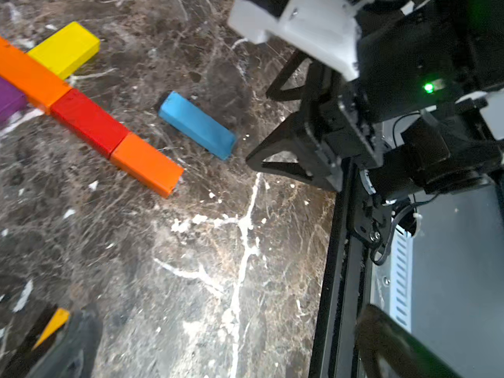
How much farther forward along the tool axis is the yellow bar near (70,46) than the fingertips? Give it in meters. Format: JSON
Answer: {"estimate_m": 0.21}
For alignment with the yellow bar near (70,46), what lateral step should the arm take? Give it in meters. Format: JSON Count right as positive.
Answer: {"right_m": -0.15}
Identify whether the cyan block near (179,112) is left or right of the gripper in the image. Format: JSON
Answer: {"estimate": "left"}
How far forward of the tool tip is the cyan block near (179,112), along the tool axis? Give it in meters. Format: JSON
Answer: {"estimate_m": 0.21}
